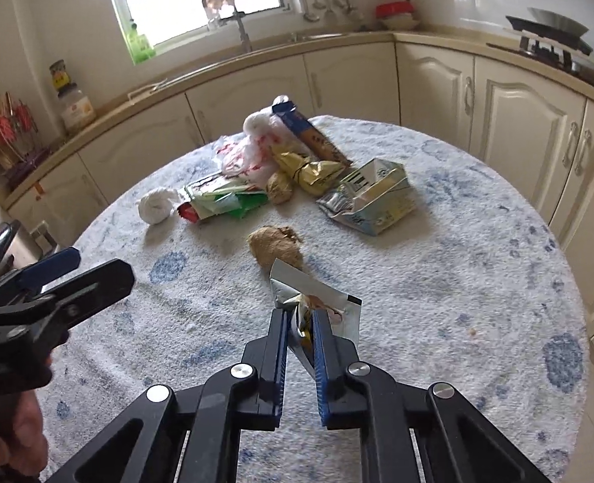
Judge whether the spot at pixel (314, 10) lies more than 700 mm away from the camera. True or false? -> true
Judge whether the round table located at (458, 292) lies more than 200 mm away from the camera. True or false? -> false
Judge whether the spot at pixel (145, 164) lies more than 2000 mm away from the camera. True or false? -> false
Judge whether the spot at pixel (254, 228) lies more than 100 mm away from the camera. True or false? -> true
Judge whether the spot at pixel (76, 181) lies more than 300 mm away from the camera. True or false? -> true
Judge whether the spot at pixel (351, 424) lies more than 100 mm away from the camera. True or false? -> false
